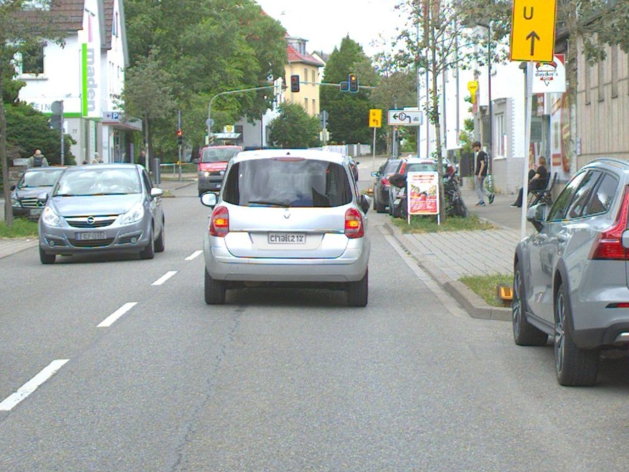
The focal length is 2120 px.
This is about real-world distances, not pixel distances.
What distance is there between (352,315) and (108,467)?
33.9 feet

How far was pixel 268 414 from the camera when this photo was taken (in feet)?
41.5

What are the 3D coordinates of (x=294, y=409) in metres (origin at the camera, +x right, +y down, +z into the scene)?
(-0.13, 1.06, 12.98)

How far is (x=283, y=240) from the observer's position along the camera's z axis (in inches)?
800

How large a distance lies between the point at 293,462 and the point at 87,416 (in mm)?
2229

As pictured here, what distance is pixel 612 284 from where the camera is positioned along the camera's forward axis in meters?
13.2

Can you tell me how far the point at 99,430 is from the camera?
1193 centimetres

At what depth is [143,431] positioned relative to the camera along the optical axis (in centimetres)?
1199

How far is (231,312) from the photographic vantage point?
20930 millimetres

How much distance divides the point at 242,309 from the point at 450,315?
6.85 ft

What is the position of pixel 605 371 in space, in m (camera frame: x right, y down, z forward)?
(1.86, 0.86, 13.55)

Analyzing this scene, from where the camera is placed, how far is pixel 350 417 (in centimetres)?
1257

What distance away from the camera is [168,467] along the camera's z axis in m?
10.5

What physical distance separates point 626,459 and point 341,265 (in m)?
9.59

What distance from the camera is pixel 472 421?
1237cm

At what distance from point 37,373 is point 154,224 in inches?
653

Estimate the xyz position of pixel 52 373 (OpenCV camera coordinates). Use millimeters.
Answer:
(-1882, 980, 15235)
